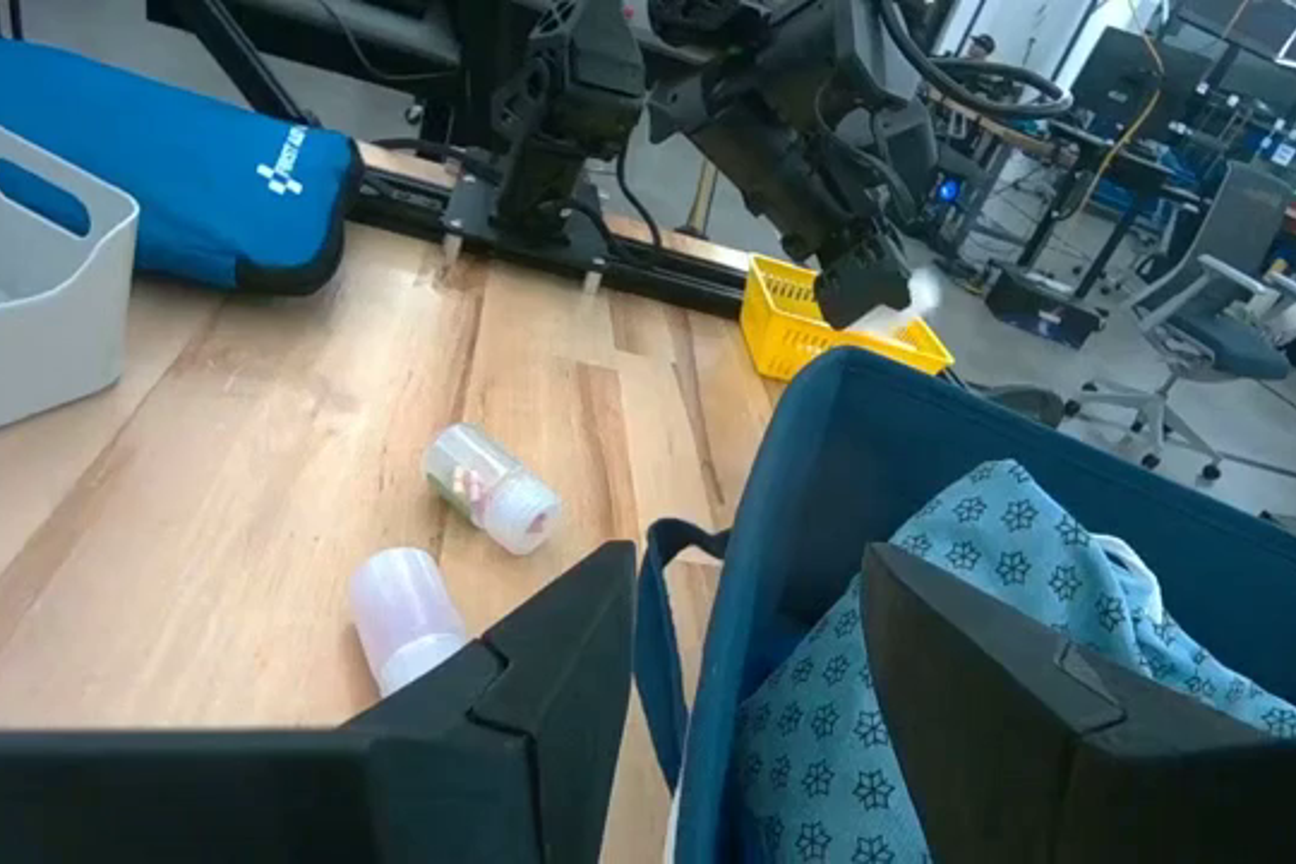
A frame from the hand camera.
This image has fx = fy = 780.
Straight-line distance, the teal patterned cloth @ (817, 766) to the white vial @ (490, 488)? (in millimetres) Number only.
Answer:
182
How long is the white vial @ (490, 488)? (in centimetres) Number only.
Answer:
6.6
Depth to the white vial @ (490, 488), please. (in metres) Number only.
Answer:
0.340
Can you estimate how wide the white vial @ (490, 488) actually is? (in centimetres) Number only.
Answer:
3.2
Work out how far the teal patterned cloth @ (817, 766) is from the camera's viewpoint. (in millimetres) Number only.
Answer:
232
